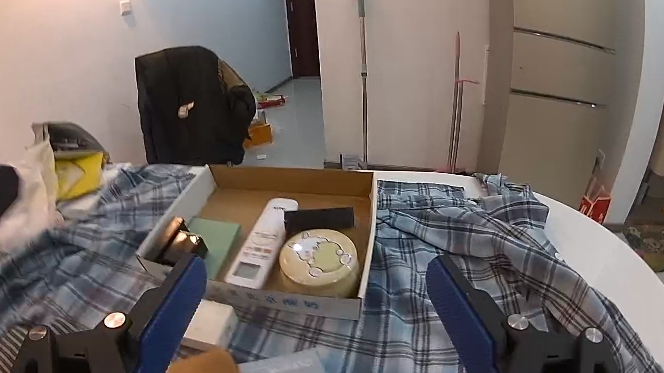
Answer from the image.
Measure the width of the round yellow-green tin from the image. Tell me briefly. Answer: About 7.1 cm across.
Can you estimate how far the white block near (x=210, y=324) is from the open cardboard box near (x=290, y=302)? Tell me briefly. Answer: ~7.4 cm
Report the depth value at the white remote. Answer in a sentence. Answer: It's roughly 32.4 cm from the lens.
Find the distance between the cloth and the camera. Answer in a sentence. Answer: It's about 32.7 cm away.
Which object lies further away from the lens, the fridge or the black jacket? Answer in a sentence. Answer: The black jacket is the more distant one.
